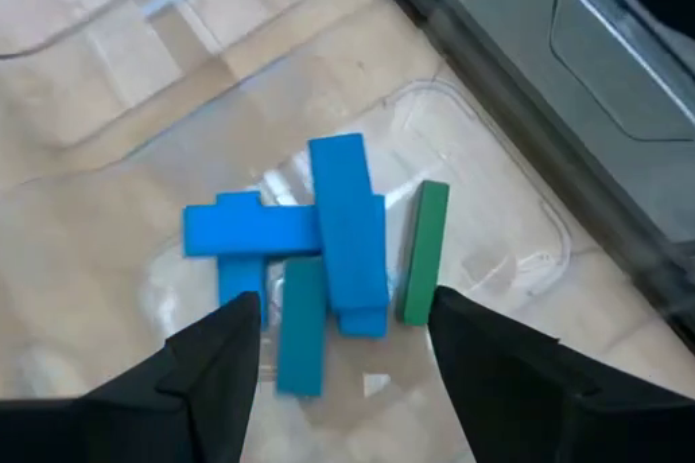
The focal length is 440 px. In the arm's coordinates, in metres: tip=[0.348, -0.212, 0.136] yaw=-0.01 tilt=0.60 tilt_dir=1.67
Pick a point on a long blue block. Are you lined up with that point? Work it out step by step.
Long blue block: at (306, 299)
Going straight down, the gripper lands at: (343, 323)
Gap right in the image: about -0.019 m
Gap up in the image: about 0.013 m
Image right, in the arm's axes = (cos(yaw), sin(yaw)) = (cos(-0.01), sin(-0.01)) = (1.000, -0.010)
Image up, in the arm's axes = (-sin(yaw), cos(yaw)) = (0.010, 1.000)
Move = gap right * image right + gap up * image up = -0.019 * (1.000, -0.010) + 0.013 * (0.010, 1.000) = (-0.019, 0.013) m
Target = tip + move = (0.348, -0.212) + (-0.019, 0.013) = (0.329, -0.199) m
Distance to move = sqrt((-0.019)^2 + 0.013^2) = 0.023 m
Lined up (within 0.02 m)? 0.023 >= 0.02, so no
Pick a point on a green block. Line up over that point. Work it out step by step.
Green block: at (426, 230)
Going straight down, the gripper lands at: (343, 323)
Gap right in the image: about 0.044 m
Gap up in the image: about 0.047 m
Image right, in the arm's axes = (cos(yaw), sin(yaw)) = (cos(-0.01), sin(-0.01)) = (1.000, -0.010)
Image up, in the arm's axes = (-sin(yaw), cos(yaw)) = (0.010, 1.000)
Move = gap right * image right + gap up * image up = 0.044 * (1.000, -0.010) + 0.047 * (0.010, 1.000) = (0.044, 0.047) m
Target = tip + move = (0.348, -0.212) + (0.044, 0.047) = (0.392, -0.165) m
Distance to move = sqrt(0.044^2 + 0.047^2) = 0.064 m
Lined up before the move (within 0.02 m)? 0.064 >= 0.02, so no
